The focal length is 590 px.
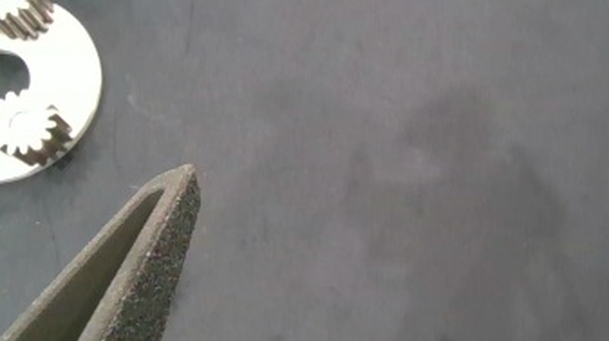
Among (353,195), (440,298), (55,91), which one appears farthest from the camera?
(55,91)

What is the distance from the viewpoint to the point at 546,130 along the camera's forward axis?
39.9 cm

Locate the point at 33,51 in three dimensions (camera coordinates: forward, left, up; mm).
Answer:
(427, 182, 80)

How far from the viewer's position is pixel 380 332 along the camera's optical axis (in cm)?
36.3

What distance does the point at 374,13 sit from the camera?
17.11 inches

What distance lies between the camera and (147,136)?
0.412m

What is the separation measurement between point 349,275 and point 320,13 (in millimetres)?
192

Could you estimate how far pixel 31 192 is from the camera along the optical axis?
40.4cm

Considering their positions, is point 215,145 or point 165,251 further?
point 215,145

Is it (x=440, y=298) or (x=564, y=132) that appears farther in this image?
(x=564, y=132)

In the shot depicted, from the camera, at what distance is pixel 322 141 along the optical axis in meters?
0.405

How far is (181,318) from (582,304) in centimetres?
25.8

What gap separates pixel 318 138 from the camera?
15.98 inches

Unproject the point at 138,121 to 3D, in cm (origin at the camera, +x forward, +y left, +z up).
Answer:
(41.6, 11.1, 3.2)

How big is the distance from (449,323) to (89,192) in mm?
249

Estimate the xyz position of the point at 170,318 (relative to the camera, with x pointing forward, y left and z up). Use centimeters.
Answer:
(37.3, 8.2, -9.3)

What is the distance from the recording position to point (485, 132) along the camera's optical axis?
1.316ft

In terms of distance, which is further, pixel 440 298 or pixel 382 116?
pixel 382 116

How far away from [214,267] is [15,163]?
147mm

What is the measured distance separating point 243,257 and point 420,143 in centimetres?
14.2

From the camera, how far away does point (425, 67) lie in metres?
0.419

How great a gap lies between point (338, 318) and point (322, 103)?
148 millimetres

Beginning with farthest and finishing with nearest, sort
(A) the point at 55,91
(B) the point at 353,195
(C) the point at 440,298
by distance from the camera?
(A) the point at 55,91 → (B) the point at 353,195 → (C) the point at 440,298
